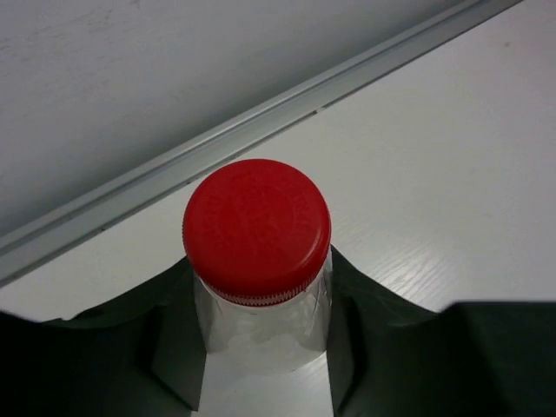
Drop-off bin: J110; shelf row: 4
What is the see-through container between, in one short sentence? It is between the two dark fingers of the gripper.
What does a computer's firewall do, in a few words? Filters network traffic
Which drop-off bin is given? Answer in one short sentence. The drop-off bin is J110.
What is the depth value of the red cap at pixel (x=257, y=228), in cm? Judging by eye, the red cap at pixel (x=257, y=228) is 8.4 centimeters from the camera.
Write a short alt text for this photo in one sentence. A dark gripper holds a clear container with a red lid above a plain white surface.
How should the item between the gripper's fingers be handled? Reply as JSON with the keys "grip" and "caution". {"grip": "hold the clear sides gently but firmly", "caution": "keep it upright and avoid squeezing too hard"}
